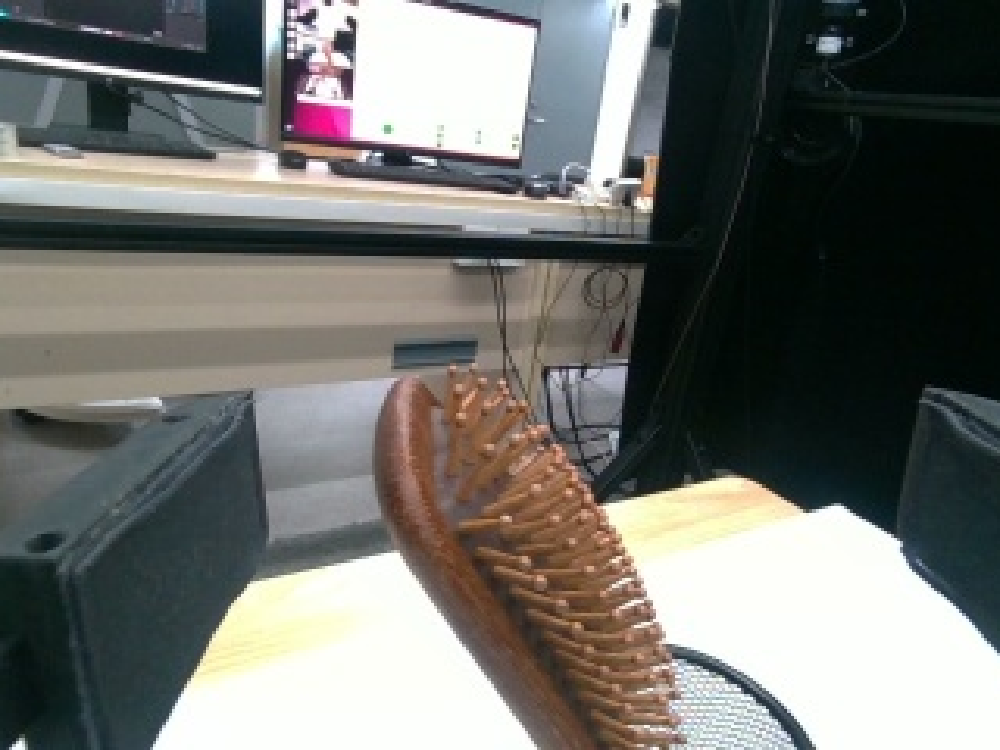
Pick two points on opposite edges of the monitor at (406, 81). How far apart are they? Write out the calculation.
True size ≈ 60.8 cm
Edges: (282, 76), (529, 86)
Apparent size = √((529 - 282)² + (86 - 76)²) = 247 px
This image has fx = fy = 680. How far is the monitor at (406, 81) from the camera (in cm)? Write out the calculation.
Depth = focal length × true size / apparent size = 680 × 60.8 / 247 = 167.4 cm
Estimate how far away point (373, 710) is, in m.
0.33
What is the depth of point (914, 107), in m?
1.15
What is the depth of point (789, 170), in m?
1.38
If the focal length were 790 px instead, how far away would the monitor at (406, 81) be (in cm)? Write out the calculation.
Depth = focal length × true size / apparent size = 790 × 60.8 / 247 = 194.5 cm
